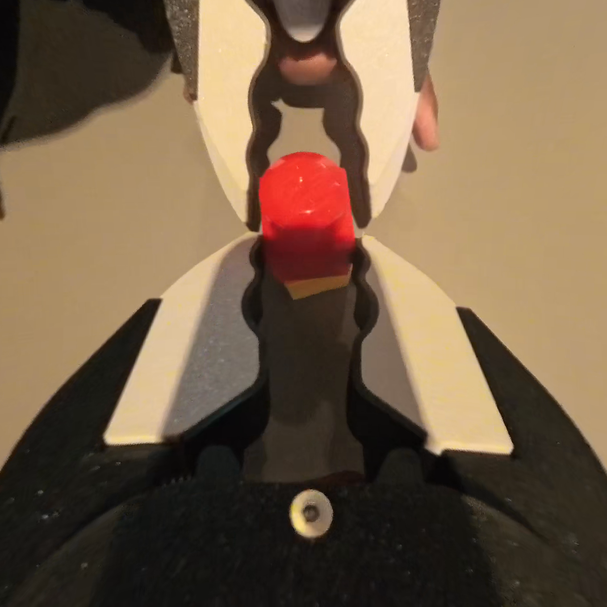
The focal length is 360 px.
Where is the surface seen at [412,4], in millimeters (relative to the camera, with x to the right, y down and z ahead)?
(41, -112, 120)

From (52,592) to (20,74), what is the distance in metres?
0.308

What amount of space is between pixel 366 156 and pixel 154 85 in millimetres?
165

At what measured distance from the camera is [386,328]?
8.4 centimetres

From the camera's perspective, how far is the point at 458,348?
7.9cm

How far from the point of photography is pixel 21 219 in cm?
21.2

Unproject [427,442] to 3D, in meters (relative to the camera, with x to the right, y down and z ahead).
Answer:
(0.022, 0.023, 0.065)

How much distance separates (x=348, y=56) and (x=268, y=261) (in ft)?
0.282

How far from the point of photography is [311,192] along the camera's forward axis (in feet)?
0.332

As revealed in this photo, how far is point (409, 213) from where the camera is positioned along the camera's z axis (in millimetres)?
199

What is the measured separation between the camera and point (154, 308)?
0.089 meters

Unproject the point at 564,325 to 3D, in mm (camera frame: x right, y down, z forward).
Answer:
(135, 9, 186)

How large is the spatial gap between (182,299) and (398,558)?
6.9 centimetres

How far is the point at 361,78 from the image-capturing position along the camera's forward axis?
13.2cm

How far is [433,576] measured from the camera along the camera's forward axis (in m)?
0.047

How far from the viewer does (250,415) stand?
0.077m

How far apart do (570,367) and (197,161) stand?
9.18 inches

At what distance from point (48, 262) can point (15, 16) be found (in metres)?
0.192
